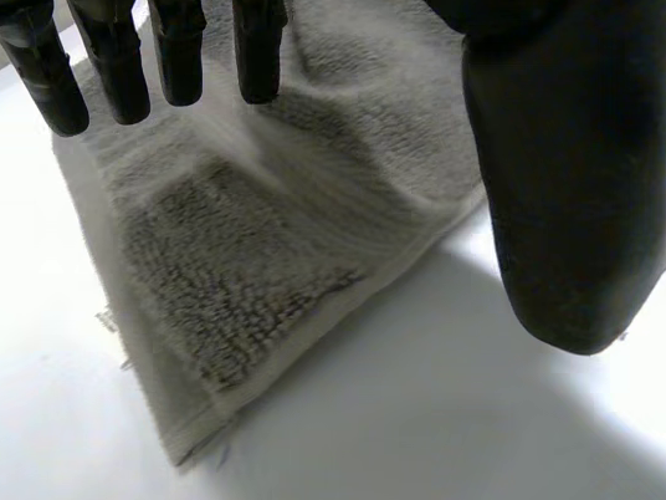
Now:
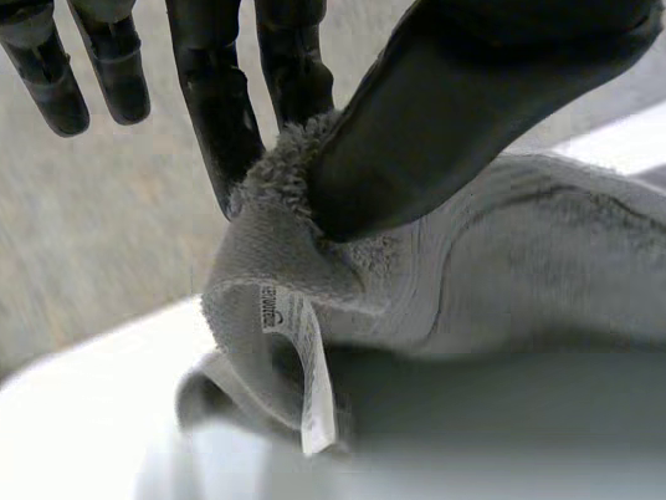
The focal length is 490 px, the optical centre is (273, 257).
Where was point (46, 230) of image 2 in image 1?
out of view
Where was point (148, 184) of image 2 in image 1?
out of view
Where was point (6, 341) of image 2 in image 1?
out of view
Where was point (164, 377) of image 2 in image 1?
out of view
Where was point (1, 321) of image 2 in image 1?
out of view
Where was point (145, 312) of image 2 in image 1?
out of view
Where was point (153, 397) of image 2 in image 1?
out of view
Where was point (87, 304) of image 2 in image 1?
out of view
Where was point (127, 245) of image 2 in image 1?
out of view
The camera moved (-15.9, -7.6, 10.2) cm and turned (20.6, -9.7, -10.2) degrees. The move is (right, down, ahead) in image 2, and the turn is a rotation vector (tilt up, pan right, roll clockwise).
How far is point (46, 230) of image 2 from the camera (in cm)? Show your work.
Same point in image 1: out of view, so can't triangulate
Depth ~ 56.6 cm
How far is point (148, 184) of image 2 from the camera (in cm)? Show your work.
Same point in image 1: out of view, so can't triangulate
Depth ~ 58.0 cm
